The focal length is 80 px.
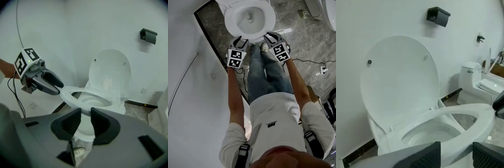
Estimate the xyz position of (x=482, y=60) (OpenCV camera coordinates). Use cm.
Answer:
(159.4, -71.3, 187.8)

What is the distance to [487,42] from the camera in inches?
65.93

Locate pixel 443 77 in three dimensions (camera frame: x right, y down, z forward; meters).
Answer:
(0.308, -0.089, 1.129)

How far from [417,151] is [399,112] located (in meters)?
0.39

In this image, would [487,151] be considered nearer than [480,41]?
Yes

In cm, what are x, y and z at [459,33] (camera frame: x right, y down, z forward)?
(45.1, -68.0, 98.8)

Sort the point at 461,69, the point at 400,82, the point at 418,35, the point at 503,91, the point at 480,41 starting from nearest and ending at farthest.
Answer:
the point at 503,91, the point at 400,82, the point at 418,35, the point at 461,69, the point at 480,41

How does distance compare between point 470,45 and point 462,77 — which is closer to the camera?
point 462,77

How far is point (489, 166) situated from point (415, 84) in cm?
43.7

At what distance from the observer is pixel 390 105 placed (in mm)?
412

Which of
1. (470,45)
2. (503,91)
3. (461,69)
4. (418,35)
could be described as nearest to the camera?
(503,91)

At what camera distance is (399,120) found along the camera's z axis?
1.418ft

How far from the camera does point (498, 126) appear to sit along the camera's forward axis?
0.71m

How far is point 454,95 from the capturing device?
1474 millimetres

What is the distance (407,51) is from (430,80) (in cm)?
18.5

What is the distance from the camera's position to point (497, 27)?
5.676 feet

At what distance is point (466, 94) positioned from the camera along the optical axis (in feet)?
3.71

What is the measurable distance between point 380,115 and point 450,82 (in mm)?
1104

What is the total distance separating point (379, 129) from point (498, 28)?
11.620 feet

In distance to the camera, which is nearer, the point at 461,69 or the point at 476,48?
the point at 461,69

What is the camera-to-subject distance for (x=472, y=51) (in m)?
1.35

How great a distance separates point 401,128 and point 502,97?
43.6 centimetres

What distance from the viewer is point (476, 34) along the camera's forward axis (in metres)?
1.23
